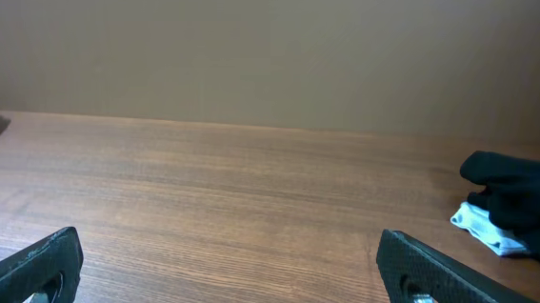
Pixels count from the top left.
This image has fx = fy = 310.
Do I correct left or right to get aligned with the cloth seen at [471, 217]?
Right.
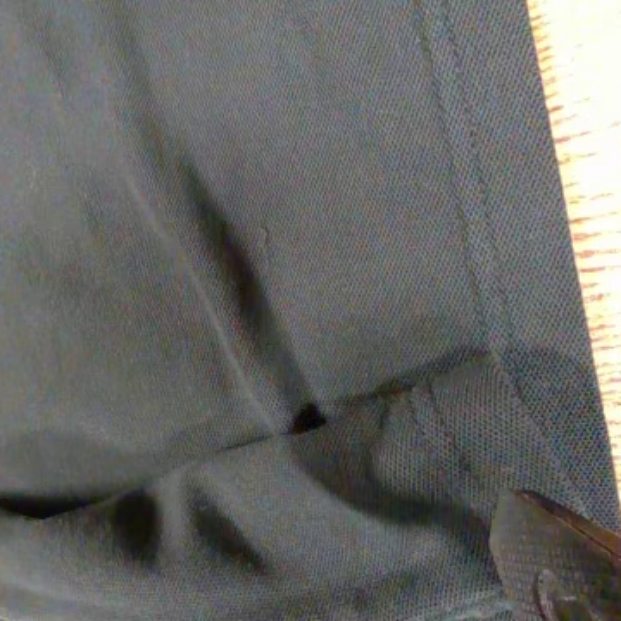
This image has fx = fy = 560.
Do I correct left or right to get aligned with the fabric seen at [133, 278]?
Left.
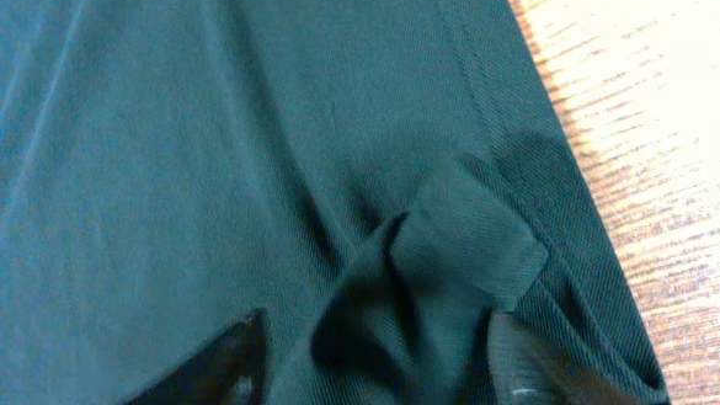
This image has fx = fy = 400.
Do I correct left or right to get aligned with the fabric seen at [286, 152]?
Left.
